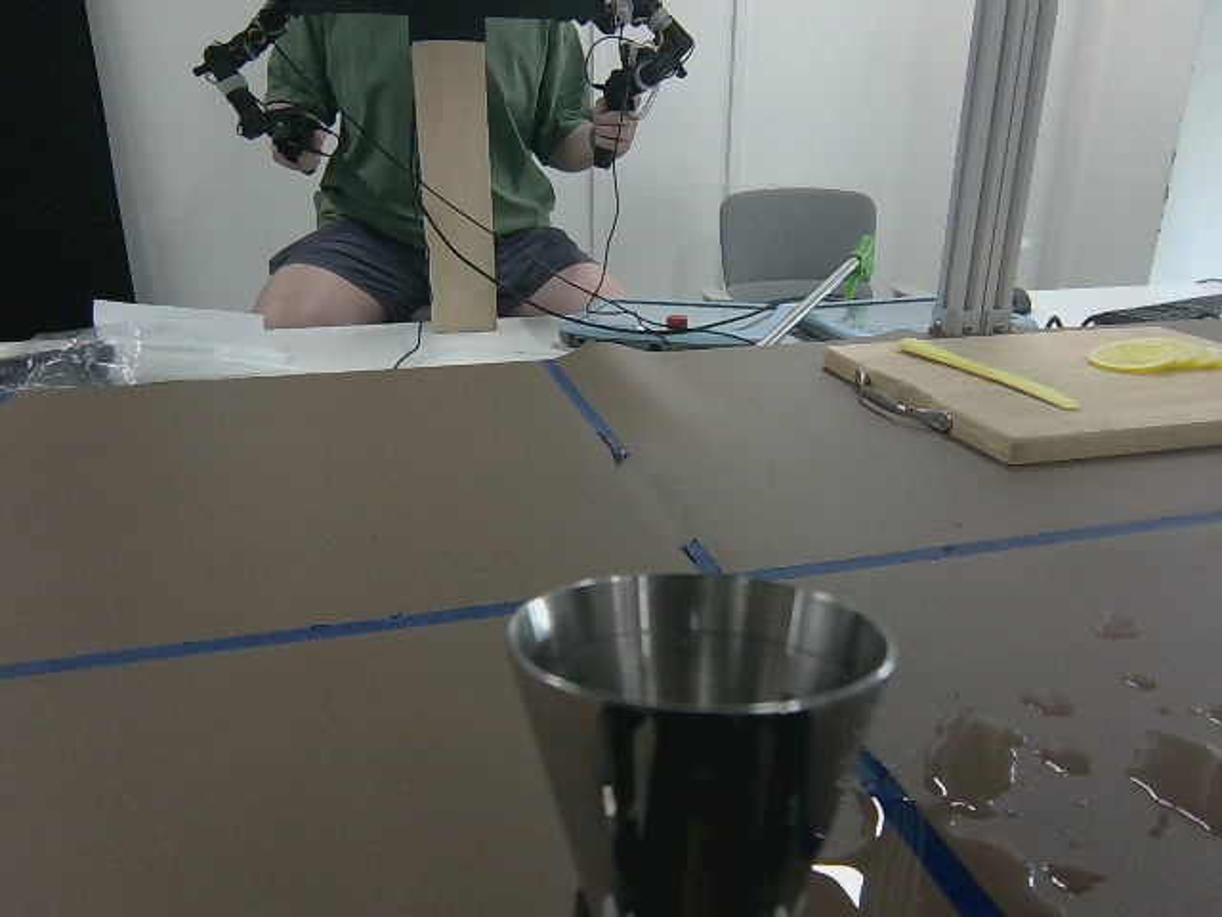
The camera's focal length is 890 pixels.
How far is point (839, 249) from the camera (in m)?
2.435
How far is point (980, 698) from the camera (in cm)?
30.6
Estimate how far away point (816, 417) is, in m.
0.599
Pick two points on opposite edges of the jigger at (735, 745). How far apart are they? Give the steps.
Actual size ~ 6.1 cm
Endpoints: (539, 745), (862, 745)
Size in pixels = 862 - 539 = 323 px
